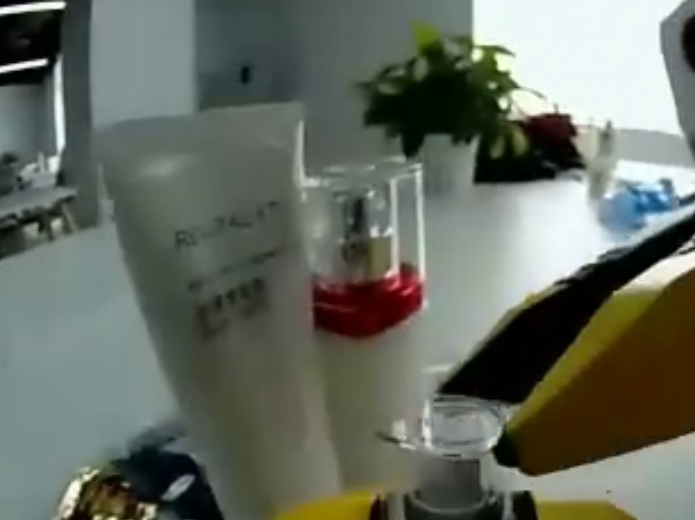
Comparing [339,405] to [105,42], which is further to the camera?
[105,42]

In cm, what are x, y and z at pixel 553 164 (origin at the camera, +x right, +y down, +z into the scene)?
(51.8, -25.1, 113.6)

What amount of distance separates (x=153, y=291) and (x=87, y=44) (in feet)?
8.84

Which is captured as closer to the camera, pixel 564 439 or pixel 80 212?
pixel 564 439

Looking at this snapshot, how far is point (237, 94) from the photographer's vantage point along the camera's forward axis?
306.9 cm

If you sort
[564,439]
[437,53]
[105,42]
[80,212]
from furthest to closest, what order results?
[80,212], [105,42], [437,53], [564,439]

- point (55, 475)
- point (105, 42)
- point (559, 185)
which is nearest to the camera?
point (55, 475)

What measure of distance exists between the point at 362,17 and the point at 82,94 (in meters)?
1.61

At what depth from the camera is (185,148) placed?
0.342 ft

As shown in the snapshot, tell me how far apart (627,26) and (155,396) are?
2.36 metres

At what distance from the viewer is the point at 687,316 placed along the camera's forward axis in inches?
2.50

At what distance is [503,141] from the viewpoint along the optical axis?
3.167 feet

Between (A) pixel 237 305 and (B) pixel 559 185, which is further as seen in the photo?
(B) pixel 559 185

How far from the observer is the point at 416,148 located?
92.8cm

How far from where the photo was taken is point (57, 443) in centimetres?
27.8

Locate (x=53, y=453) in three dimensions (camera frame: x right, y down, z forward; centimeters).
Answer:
(-21.0, 12.5, 26.8)

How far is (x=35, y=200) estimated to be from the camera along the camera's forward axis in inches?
79.51

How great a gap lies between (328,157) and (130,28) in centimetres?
143.0

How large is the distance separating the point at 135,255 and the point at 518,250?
563 mm

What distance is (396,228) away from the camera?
0.15 metres

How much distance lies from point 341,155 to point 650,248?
9.069 ft

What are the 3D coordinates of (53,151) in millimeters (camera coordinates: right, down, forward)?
(-3326, -1219, 4537)

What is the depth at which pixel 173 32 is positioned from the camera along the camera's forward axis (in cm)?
245.4
